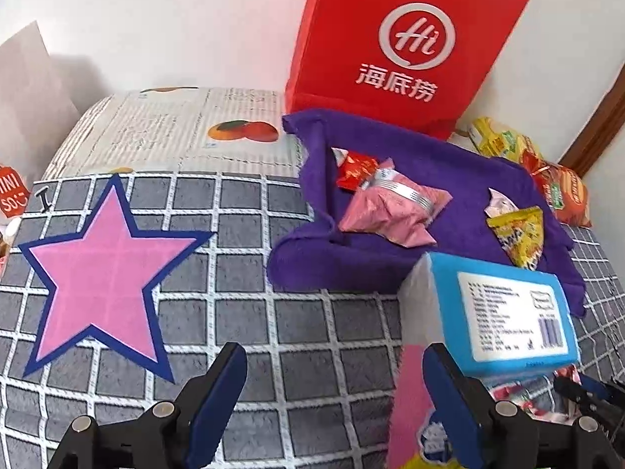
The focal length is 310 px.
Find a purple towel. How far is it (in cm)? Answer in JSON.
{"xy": [317, 255], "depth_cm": 21.1}
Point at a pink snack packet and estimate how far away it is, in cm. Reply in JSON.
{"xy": [395, 208], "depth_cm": 23.9}
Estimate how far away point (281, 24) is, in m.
0.308
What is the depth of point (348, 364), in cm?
20.5
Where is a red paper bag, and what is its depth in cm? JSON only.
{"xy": [406, 25], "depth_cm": 23.7}
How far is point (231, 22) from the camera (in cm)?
29.0
